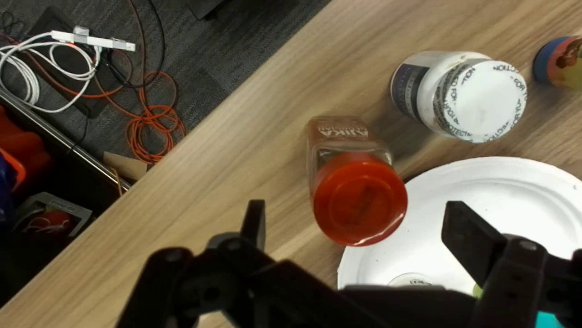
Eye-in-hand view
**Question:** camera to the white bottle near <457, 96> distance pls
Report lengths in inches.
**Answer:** 6.3 in.

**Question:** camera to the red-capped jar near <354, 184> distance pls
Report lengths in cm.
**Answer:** 14.8 cm.

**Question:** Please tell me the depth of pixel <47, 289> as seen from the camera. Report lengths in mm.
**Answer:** 297 mm.

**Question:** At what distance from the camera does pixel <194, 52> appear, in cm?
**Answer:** 126.3 cm.

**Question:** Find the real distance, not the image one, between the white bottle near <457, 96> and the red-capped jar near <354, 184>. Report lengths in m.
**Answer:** 0.067 m.

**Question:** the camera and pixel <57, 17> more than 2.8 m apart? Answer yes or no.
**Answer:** No.

